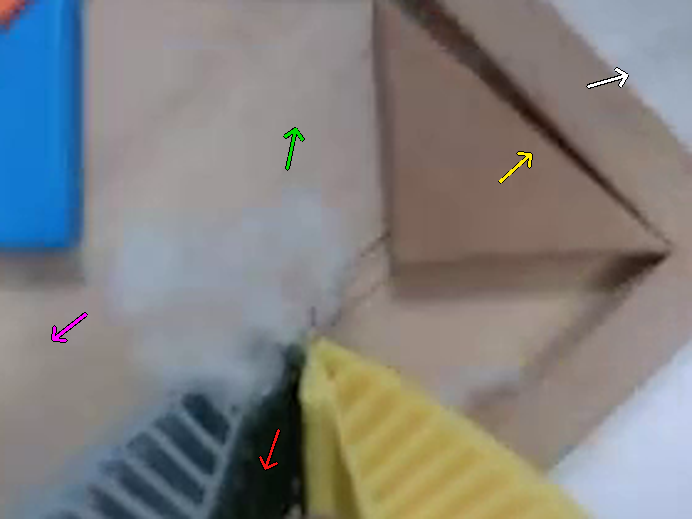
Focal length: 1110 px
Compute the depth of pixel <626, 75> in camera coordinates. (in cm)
14.5 centimeters

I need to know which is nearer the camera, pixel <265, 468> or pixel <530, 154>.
pixel <265, 468>

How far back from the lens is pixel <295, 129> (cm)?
14.6 centimeters

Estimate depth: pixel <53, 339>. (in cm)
14.7 centimeters

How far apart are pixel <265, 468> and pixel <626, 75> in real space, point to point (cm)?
7.0 centimeters

